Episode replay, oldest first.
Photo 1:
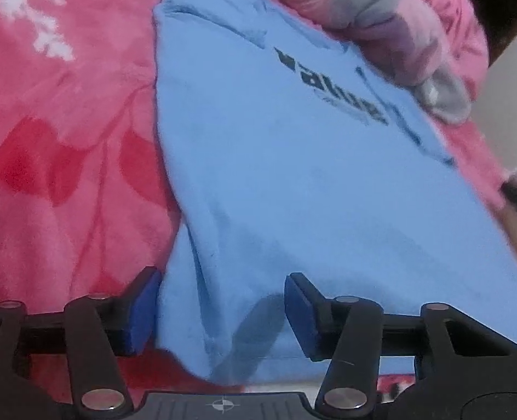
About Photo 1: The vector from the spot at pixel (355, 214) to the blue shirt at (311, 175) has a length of 4.0 cm.
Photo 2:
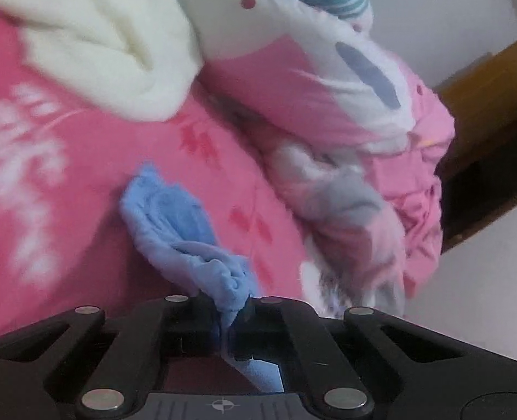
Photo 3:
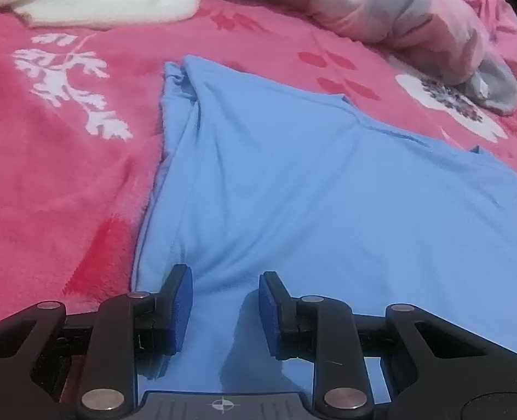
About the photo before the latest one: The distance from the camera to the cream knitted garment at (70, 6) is 33.0 cm.
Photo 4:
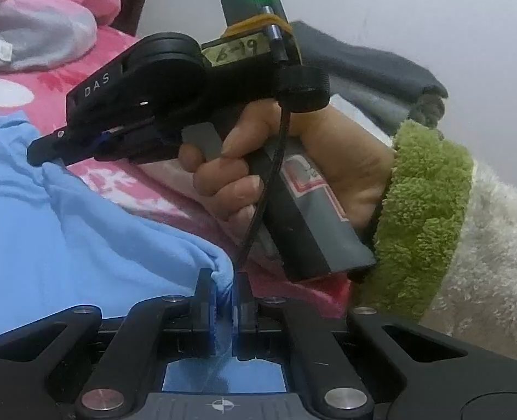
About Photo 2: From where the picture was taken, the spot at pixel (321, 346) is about 8.1 cm away.
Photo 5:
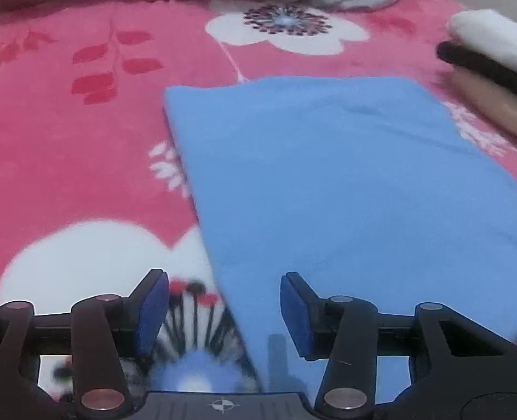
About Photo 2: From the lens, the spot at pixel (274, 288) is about 53.4 cm away.
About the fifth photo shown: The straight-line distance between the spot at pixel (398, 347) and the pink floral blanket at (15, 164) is 28.6 cm.
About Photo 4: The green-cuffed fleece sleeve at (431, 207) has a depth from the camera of 20.0 cm.
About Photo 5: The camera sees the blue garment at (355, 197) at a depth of 25.0 cm.
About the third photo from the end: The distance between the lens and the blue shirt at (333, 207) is 21.8 cm.
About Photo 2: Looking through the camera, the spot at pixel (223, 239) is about 47.4 cm away.
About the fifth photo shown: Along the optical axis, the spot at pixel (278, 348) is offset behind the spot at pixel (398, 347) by 8.3 cm.
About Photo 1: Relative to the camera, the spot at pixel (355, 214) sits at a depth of 27.1 cm.
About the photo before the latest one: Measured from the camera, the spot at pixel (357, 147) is 21.6 cm away.
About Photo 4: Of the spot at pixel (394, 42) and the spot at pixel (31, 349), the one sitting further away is the spot at pixel (394, 42).
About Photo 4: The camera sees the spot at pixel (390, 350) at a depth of 7.6 cm.
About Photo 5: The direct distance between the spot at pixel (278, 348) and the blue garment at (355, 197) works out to 11.2 cm.
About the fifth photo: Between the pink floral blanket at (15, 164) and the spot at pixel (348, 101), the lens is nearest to the pink floral blanket at (15, 164).
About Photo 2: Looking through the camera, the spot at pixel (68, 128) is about 29.6 cm away.
